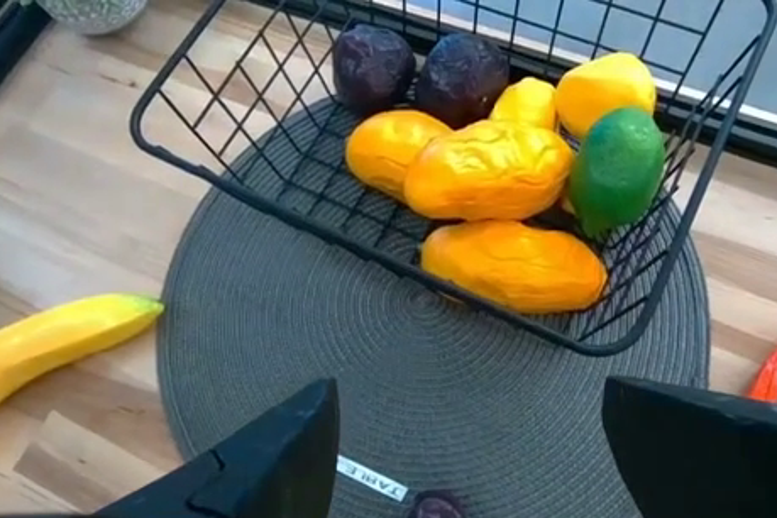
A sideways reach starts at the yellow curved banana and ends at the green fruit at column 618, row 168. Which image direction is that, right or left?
Right.
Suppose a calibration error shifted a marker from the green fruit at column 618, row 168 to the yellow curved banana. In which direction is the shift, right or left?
Left.
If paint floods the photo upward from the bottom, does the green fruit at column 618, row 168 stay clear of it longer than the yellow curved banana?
Yes.
